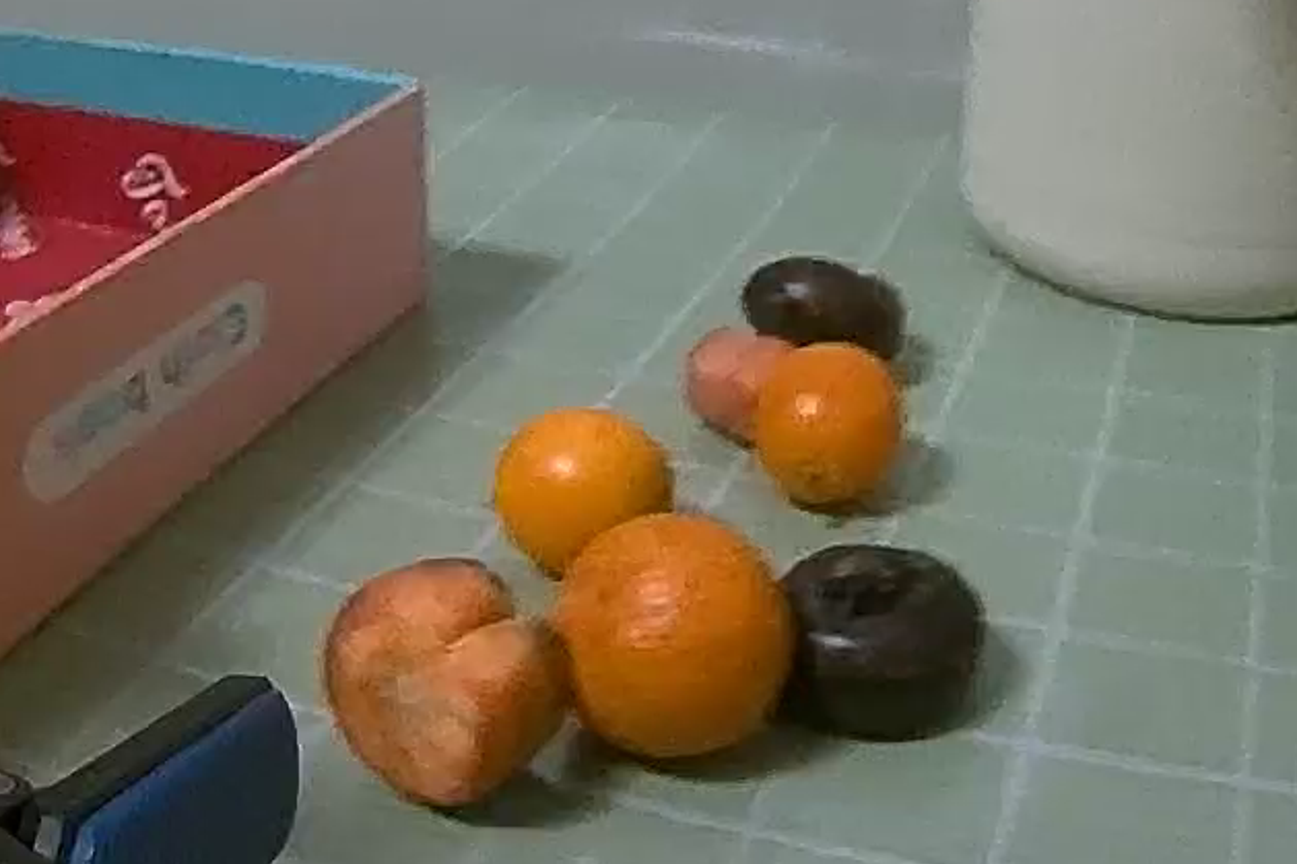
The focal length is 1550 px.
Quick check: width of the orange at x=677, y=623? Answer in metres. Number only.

0.034

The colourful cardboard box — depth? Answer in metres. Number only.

0.413

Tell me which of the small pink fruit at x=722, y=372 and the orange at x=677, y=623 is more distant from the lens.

small pink fruit

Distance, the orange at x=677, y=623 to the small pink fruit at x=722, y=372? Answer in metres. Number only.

0.107

